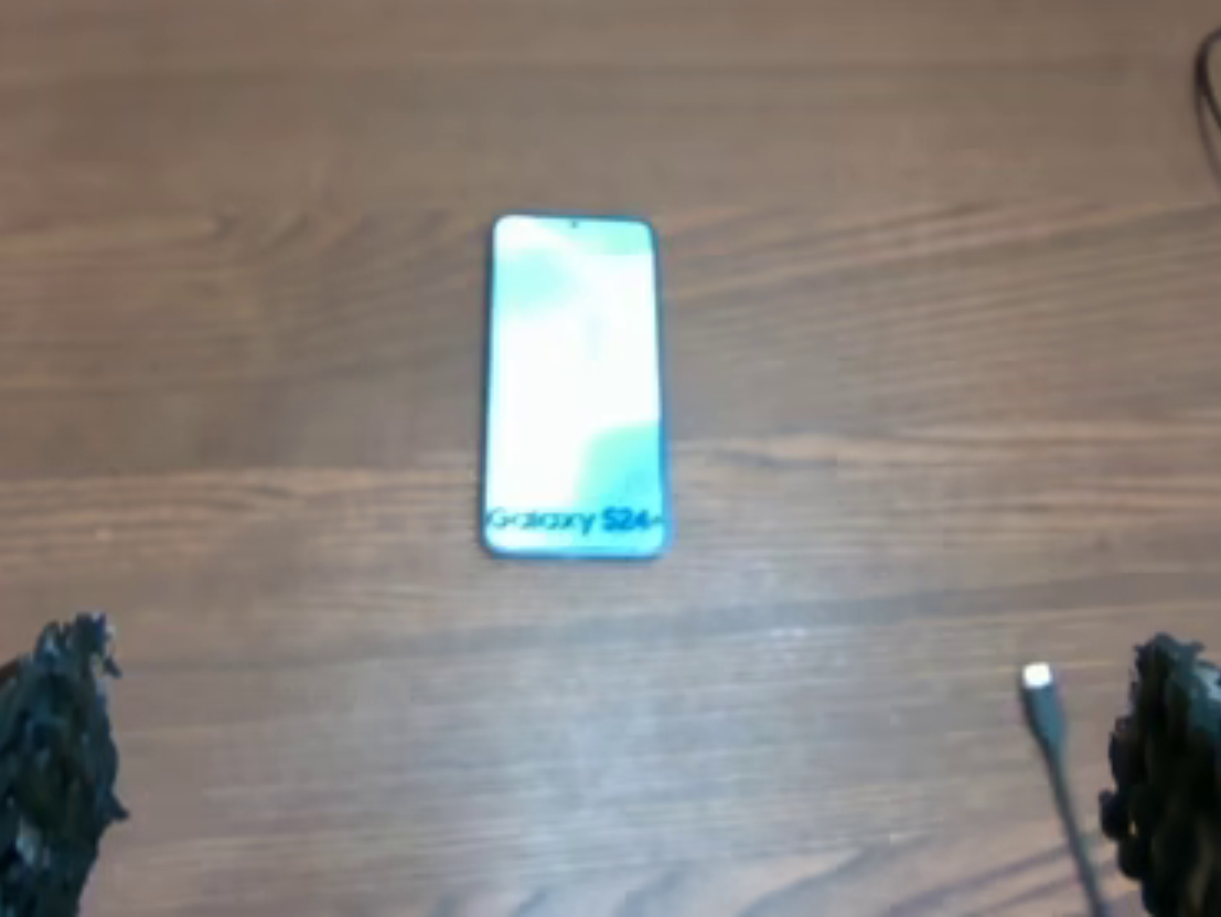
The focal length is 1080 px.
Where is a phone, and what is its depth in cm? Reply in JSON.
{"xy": [577, 458], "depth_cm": 44.2}
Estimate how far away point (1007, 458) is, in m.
0.478
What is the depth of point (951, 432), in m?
0.480
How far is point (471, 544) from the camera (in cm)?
42.9
